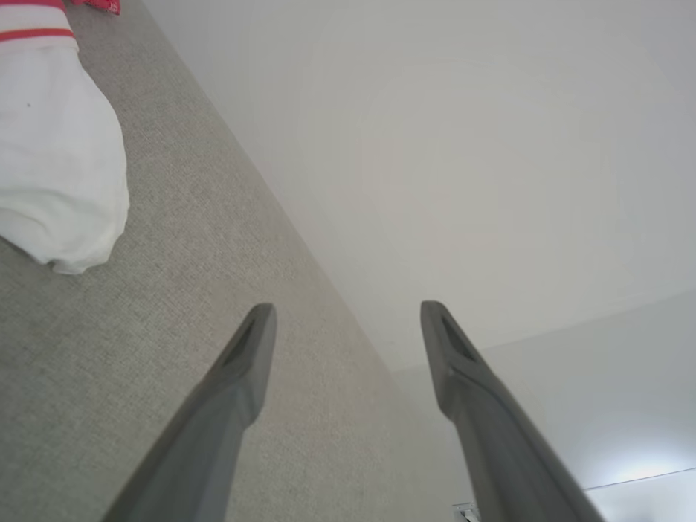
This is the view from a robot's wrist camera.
(1) Of point (159, 173) and point (313, 150), which sits deeper in the scene?
(A) point (313, 150)
(B) point (159, 173)
Solution: A
(2) Tell me the distance from the viewpoint to point (433, 106).
(A) 229.0 centimeters
(B) 108.1 centimeters
(C) 51.0 centimeters
Solution: C
(3) Point (189, 451) — depth?
(A) 6.2 centimeters
(B) 13.0 centimeters
Solution: A
(4) Between point (52, 285) and point (357, 27), what's closest to the camera?
(A) point (357, 27)
(B) point (52, 285)
Solution: B
(5) Tell me the distance from the viewpoint to point (547, 207).
(A) 37.0 centimeters
(B) 58.5 centimeters
Solution: B
